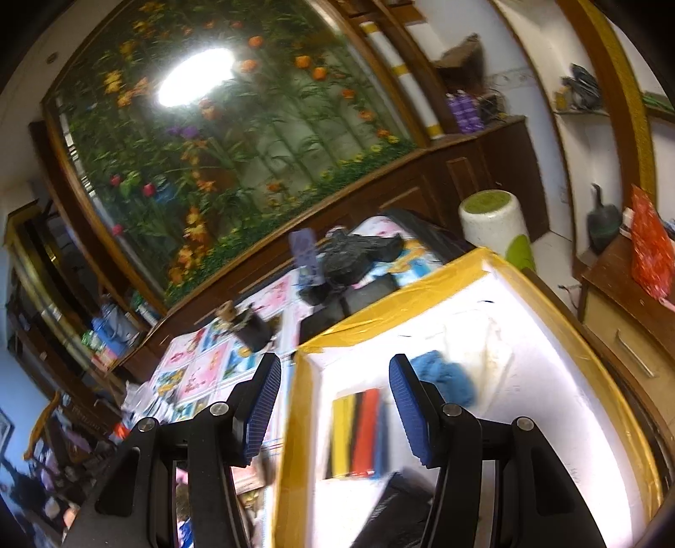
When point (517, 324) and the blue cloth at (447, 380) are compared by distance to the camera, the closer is the blue cloth at (447, 380).
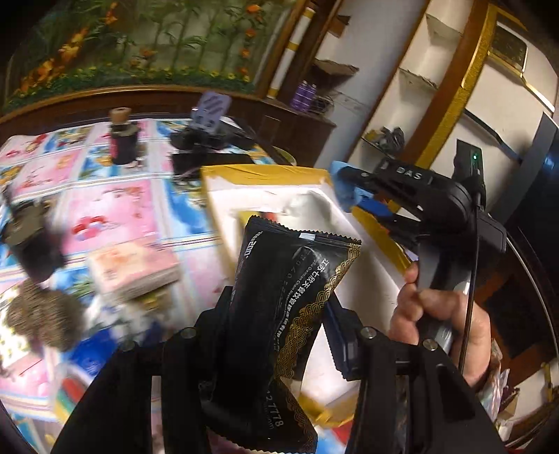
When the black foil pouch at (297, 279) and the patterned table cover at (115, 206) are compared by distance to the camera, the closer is the black foil pouch.
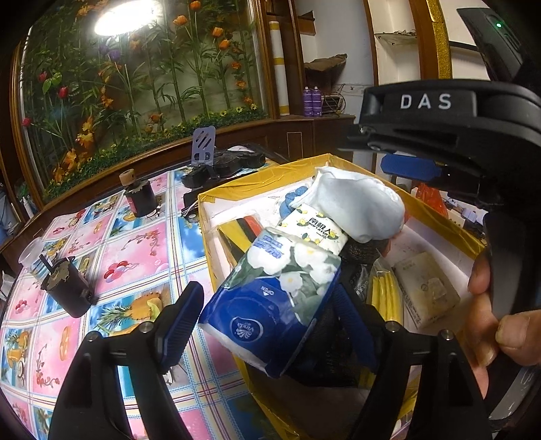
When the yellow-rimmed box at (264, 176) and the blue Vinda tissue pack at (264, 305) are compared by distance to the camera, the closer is the blue Vinda tissue pack.
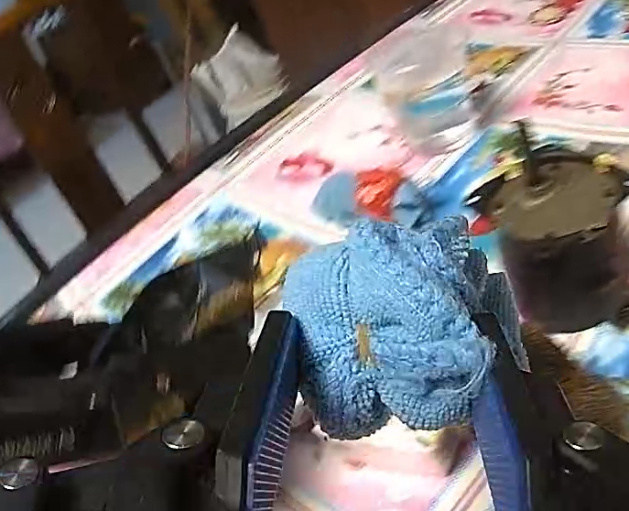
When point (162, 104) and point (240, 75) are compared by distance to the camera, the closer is point (240, 75).
